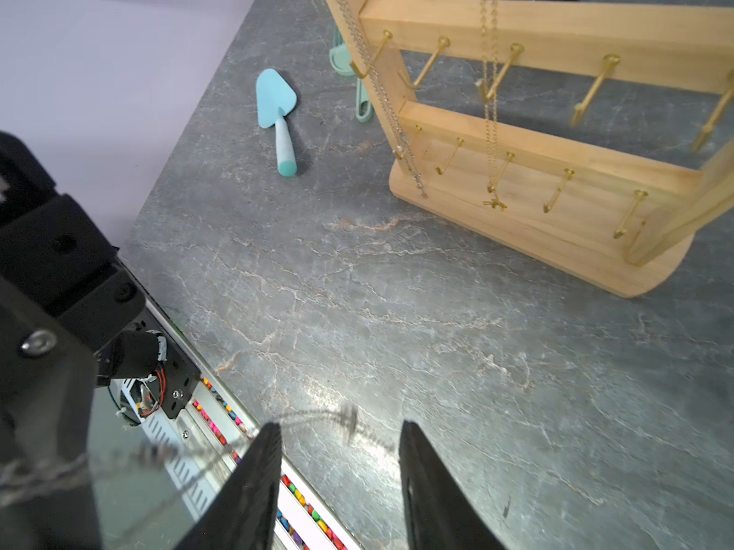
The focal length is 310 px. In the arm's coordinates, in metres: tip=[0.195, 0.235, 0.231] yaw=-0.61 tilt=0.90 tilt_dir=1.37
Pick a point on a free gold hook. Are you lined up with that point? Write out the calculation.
Free gold hook: pixel (442, 39)
Going straight down, the gripper lands at: (446, 403)
Gap right in the image ≈ 0.043 m
Gap up in the image ≈ 0.188 m
Image right, in the arm's axes = (cos(yaw), sin(yaw)) = (cos(-0.61), sin(-0.61)) = (0.820, -0.573)
Image up, in the arm's axes = (-sin(yaw), cos(yaw)) = (0.573, 0.820)
Move = gap right × image right + gap up × image up = 0.043 × (0.820, -0.573) + 0.188 × (0.573, 0.820) = (0.143, 0.130) m
Goal = tip + move = (0.195, 0.235) + (0.143, 0.130) = (0.338, 0.365) m
Length of the move = √(0.143² + 0.130²) = 0.193 m
Lined up (within 0.02 m)? 0.193 ≥ 0.02, so no
